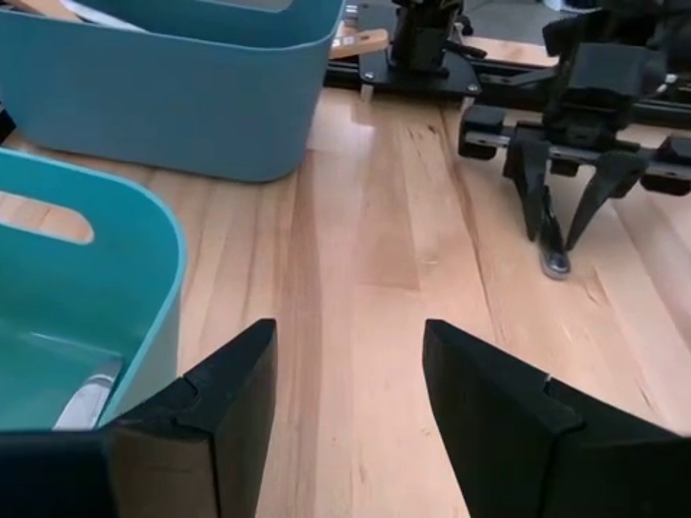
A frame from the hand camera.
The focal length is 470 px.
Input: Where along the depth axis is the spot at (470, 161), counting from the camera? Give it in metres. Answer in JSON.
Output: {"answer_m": 0.434}
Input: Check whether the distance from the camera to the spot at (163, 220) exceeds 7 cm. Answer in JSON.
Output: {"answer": true}
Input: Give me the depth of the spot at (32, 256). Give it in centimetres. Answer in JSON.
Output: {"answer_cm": 21.2}
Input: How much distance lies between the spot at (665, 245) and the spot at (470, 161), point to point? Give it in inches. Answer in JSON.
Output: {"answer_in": 6.7}
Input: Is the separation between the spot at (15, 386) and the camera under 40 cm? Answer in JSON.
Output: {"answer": true}
